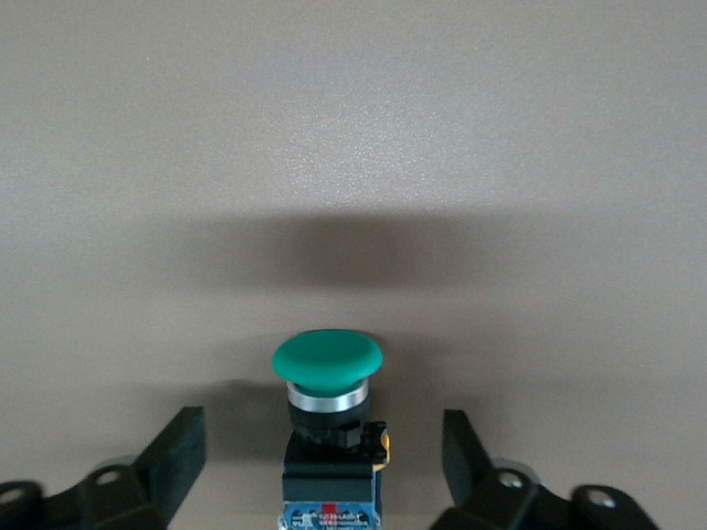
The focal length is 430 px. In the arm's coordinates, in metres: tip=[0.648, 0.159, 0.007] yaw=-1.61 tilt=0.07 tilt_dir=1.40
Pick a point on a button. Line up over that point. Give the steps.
Button: at (327, 424)
Spot straight below the gripper: (328, 422)
Error right in the image ≈ 0.002 m
Error up in the image ≈ 0.008 m
Image right, in the arm's axes = (cos(yaw), sin(yaw)) = (cos(-1.61), sin(-1.61)) = (-0.039, -0.999)
Image up, in the arm's axes = (-sin(yaw), cos(yaw)) = (0.999, -0.039)
Move = error right * image right + error up * image up = 0.002 * (-0.039, -0.999) + 0.008 * (0.999, -0.039) = (0.008, -0.002) m
New position = tip + move = (0.648, 0.159) + (0.008, -0.002) = (0.656, 0.157) m
Distance to move = sqrt(0.008^2 + (-0.002)^2) = 0.008 m
Lined up before moving (within 0.02 m)? 0.008 < 0.02, so yes
